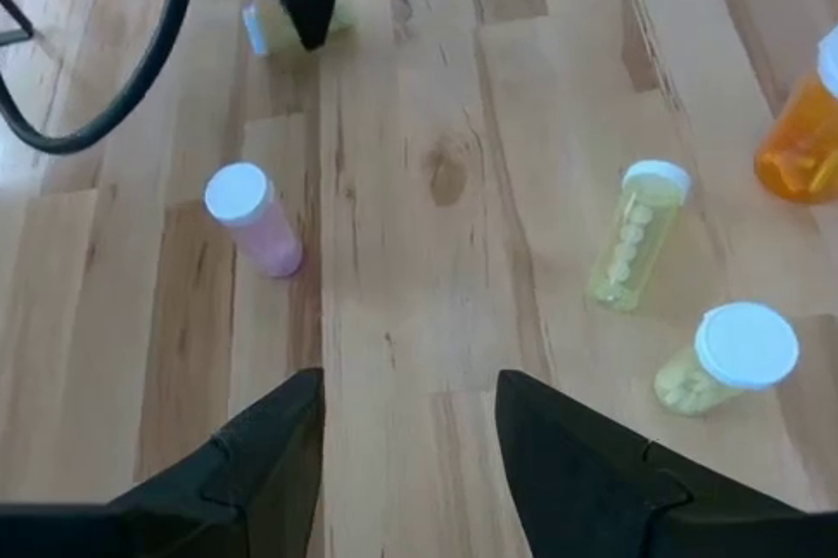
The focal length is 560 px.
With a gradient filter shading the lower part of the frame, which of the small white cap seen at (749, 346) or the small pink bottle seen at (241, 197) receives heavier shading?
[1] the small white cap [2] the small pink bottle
1
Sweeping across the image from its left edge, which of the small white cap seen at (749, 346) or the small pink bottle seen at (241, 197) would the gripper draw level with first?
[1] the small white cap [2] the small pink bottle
2
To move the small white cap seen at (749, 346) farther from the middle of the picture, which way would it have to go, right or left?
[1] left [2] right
2
